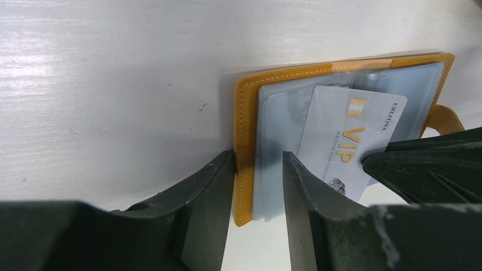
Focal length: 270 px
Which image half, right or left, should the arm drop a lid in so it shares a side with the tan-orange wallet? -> right
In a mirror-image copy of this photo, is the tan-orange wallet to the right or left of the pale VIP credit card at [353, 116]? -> left
